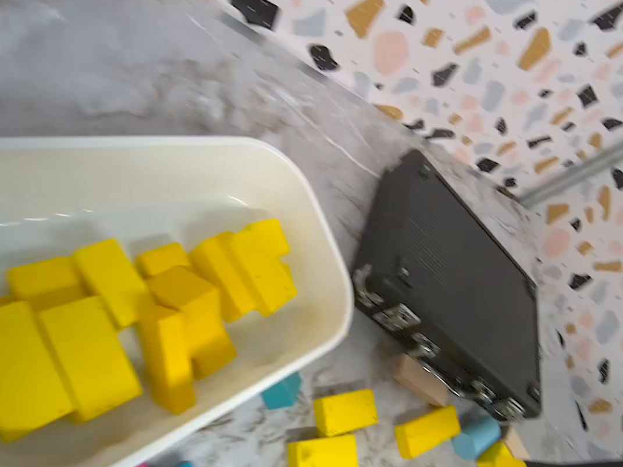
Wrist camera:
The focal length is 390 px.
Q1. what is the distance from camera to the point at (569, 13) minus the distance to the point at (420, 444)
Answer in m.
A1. 0.137

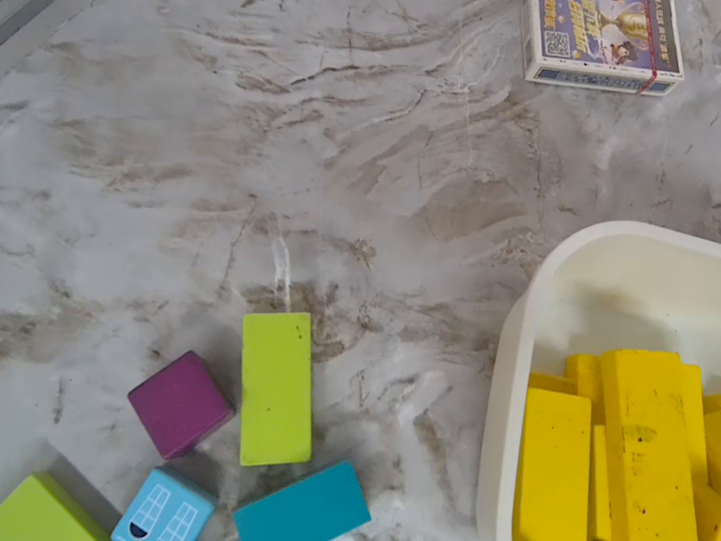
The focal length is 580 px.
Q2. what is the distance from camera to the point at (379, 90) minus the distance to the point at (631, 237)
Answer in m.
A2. 0.064

